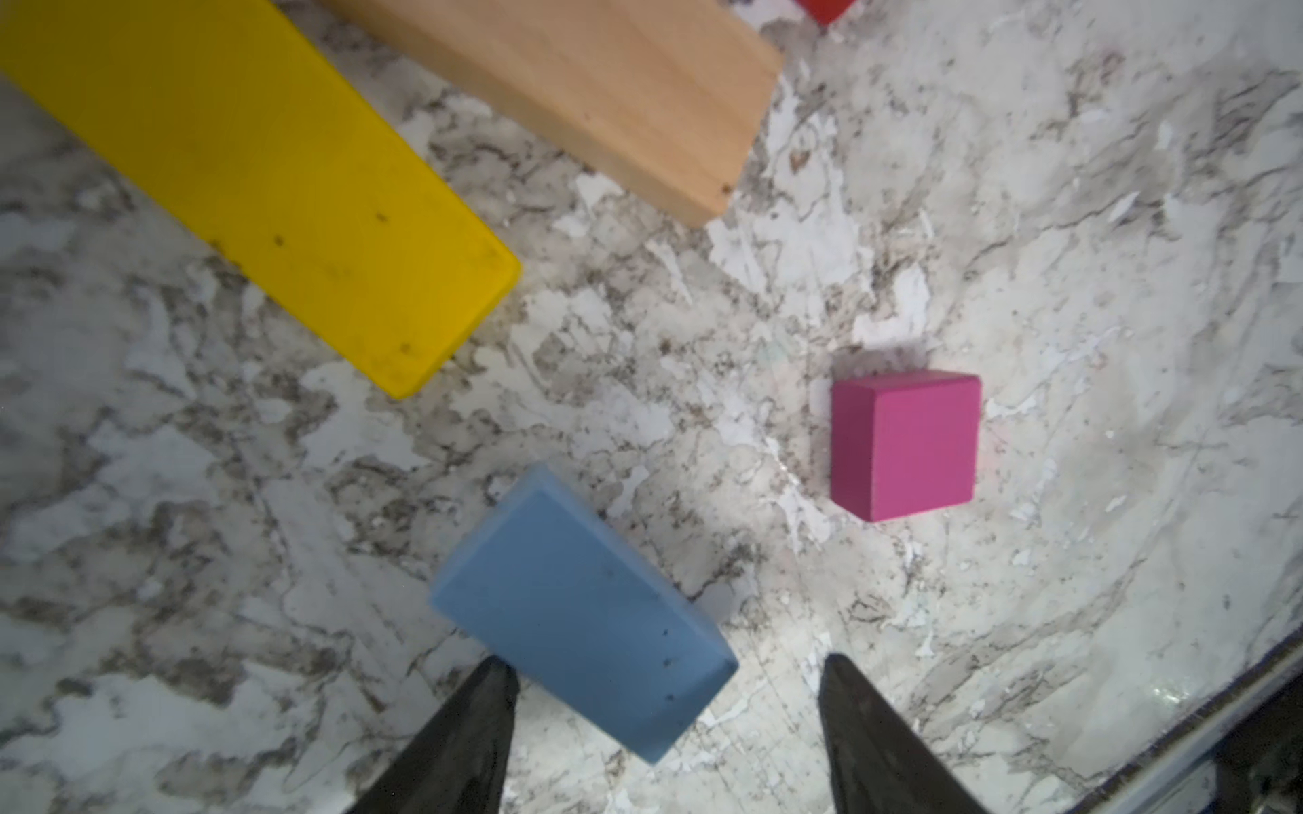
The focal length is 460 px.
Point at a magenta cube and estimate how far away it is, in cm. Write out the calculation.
Pixel: (907, 445)
Endpoints: (831, 446), (977, 446)
Size in the image = 977 - 831 = 146 px
Actual size ≈ 3.3 cm
Distance = focal length * actual size / size in the image = 460 * 3.3 / 146 = 10.4 cm
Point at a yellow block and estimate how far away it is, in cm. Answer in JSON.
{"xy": [269, 177], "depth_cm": 6.6}
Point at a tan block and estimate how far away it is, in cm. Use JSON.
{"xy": [586, 92], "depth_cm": 7.5}
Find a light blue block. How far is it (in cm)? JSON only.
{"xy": [577, 606], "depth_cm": 8.6}
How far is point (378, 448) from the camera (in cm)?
8.9
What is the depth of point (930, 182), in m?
0.113
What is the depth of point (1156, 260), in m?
0.138
